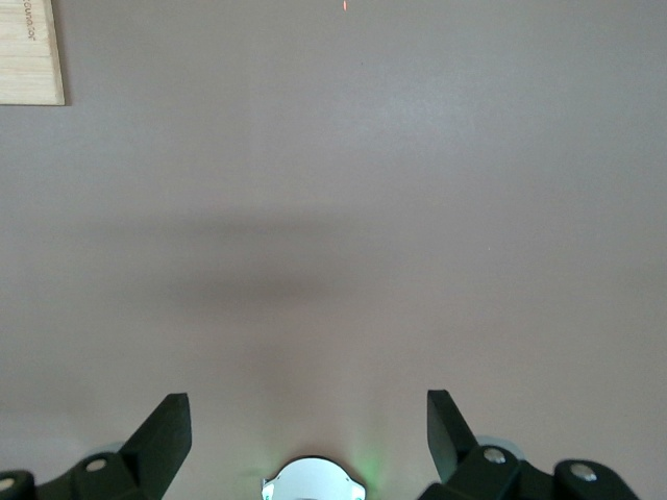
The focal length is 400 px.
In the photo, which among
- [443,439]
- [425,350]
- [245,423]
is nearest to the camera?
[443,439]

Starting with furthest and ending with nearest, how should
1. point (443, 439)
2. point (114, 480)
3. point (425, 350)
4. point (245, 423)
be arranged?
point (245, 423) > point (425, 350) > point (443, 439) > point (114, 480)

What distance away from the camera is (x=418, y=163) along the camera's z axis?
1.971 feet

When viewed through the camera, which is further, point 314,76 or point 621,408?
point 621,408

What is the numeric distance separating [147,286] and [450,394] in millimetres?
540

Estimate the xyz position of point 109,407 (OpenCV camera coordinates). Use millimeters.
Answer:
(-406, 280, 717)

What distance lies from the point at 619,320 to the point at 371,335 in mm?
400

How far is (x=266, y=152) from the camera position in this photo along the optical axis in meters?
0.606

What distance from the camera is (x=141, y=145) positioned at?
2.000 feet

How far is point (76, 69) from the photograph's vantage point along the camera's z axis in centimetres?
58.8

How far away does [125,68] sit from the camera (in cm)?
58.5

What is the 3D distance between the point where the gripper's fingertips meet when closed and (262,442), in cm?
63.6

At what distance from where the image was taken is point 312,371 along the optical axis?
68.5 centimetres

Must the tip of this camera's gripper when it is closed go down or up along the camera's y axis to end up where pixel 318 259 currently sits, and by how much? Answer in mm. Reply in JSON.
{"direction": "up", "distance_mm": 47}

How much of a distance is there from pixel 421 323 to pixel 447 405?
1.770 feet

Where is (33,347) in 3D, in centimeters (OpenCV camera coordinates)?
(-52.6, 16.7, 69.4)

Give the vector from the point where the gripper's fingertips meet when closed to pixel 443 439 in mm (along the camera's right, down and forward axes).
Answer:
(45, -1, -37)

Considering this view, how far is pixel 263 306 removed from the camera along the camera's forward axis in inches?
26.05

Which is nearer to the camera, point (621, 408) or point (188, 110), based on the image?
point (188, 110)

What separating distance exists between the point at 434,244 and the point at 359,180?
0.153 metres

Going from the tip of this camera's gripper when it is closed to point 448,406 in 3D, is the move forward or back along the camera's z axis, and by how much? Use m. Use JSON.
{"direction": "back", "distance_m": 0.032}

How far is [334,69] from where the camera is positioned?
1.888 feet

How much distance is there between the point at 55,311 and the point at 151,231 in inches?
9.02

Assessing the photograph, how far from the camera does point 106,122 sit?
1.982 ft

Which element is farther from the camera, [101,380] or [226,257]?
[101,380]

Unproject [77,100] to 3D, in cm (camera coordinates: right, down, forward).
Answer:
(-38.7, -22.7, 59.8)

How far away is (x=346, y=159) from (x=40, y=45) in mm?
466
